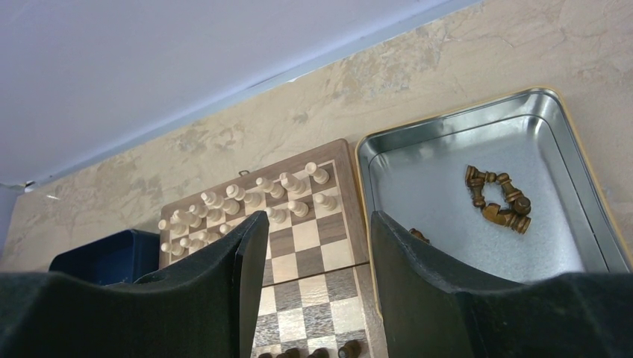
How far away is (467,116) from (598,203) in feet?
0.421

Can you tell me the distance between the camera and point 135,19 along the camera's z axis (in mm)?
393

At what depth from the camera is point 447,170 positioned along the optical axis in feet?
1.099

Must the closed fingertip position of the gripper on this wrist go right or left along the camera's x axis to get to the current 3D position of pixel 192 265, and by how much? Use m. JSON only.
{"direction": "left", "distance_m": 0.032}

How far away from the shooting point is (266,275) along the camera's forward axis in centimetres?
36.0

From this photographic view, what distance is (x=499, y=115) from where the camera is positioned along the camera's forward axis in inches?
12.47

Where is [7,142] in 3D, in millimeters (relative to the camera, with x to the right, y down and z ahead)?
(-567, -75, 577)

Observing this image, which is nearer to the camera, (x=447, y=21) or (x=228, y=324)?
(x=228, y=324)

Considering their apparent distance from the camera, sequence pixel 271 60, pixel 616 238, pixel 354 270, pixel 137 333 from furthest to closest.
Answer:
pixel 271 60 → pixel 354 270 → pixel 616 238 → pixel 137 333

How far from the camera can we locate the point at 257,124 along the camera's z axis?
0.471 meters

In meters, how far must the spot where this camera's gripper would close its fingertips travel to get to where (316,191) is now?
0.217

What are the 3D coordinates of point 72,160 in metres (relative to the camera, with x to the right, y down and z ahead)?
(-0.502, -0.047, 0.642)

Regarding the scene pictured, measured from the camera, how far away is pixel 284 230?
368mm

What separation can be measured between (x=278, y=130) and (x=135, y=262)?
9.87 inches

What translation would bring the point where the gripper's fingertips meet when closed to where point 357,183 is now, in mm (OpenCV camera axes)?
(39, -16, 206)

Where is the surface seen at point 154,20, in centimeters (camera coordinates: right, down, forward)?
(-20.8, -20.3, 39.7)

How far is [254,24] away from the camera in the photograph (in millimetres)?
420

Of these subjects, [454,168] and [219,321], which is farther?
[454,168]

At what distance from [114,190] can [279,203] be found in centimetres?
36.5

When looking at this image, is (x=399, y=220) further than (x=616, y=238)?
Yes

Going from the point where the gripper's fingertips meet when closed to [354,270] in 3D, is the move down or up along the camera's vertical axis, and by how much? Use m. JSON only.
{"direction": "down", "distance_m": 0.070}

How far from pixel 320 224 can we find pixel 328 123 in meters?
0.140

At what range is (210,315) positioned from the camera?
7.3 cm

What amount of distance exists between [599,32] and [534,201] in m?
0.186

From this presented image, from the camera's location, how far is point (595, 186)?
0.236m

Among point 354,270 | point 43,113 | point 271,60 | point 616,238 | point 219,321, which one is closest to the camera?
point 219,321

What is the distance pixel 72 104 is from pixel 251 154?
0.314 meters
